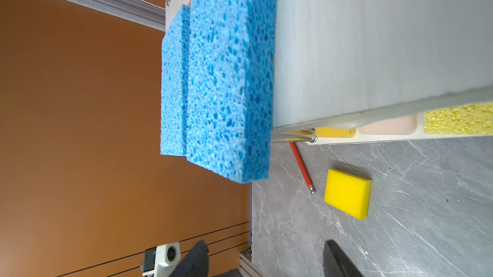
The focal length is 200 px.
**Which side of the bright yellow sponge @ [347, 188] needs a block so the blue sponge @ [177, 36] can't slide sideways into it, left or right, from the camera's view?**
left

**After a quarter turn counterclockwise, is the blue sponge @ [177, 36] below or above the bright yellow sponge @ [347, 188]?**
below

**Treating the picture as a map oriented with north at the top, which is further south: the bright yellow sponge @ [347, 188] or the blue sponge @ [177, 36]?**
the bright yellow sponge

**If the lens is focused on the bright yellow sponge @ [347, 188], should I tell the photographer to turn the focus farther or nearer to sharpen the blue sponge @ [177, 36]?**
nearer

**Cutting away the image from the top down, is the bright yellow sponge @ [347, 188] gone before the blue sponge @ [177, 36]?**
no

